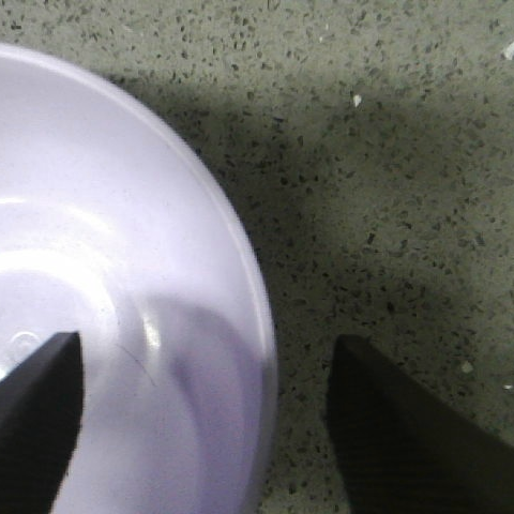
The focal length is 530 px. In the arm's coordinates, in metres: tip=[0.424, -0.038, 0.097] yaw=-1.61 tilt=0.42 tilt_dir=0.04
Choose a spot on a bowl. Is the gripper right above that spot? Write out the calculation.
Bowl: pixel (38, 208)
Going straight down, the gripper lands at: (210, 372)
Gap right in the image ≈ -0.048 m
Gap up in the image ≈ 0.039 m
Image right, in the arm's axes = (cos(yaw), sin(yaw)) = (cos(-1.61), sin(-1.61)) = (-0.039, -0.999)
Image up, in the arm's axes = (-sin(yaw), cos(yaw)) = (0.999, -0.039)
Move = gap right * image right + gap up * image up = -0.048 * (-0.039, -0.999) + 0.039 * (0.999, -0.039) = (0.041, 0.046) m
Goal = tip + move = (0.424, -0.038) + (0.041, 0.046) = (0.465, 0.008) m
Length of the move = sqrt(0.041^2 + 0.046^2) = 0.062 m
Lined up (within 0.02 m)? 0.062 >= 0.02, so no
